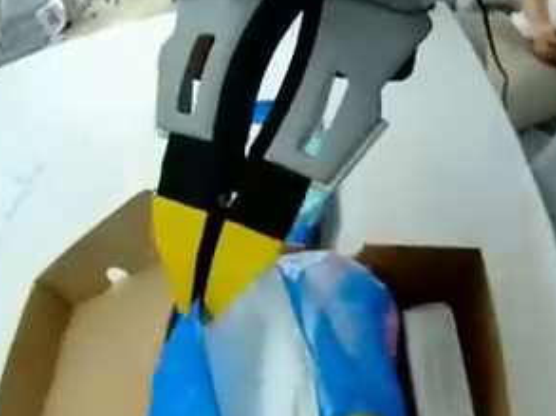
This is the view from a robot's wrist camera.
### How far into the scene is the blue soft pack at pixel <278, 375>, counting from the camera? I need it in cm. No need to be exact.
About 12 cm.

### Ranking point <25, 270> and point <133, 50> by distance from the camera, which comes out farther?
Point <133, 50>.

